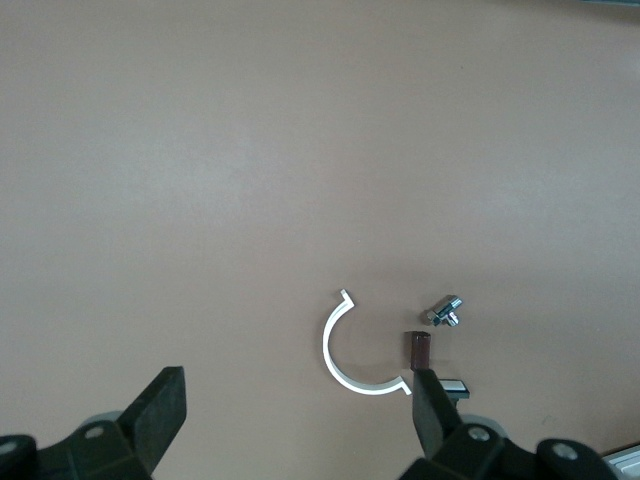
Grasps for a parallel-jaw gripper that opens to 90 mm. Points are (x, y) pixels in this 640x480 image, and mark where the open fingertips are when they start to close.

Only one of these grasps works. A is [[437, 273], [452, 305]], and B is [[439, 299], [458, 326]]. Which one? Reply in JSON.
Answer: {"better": "B", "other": "finger_hits_object"}

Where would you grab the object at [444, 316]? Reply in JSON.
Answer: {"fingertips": [[437, 299], [456, 329]]}

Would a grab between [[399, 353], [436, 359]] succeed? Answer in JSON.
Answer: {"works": true}

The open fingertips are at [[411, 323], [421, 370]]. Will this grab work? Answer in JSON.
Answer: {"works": true}

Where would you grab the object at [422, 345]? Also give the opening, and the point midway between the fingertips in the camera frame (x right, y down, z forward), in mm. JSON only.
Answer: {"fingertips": [[404, 344], [433, 347]], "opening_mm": 47, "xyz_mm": [158, 168, 638]}

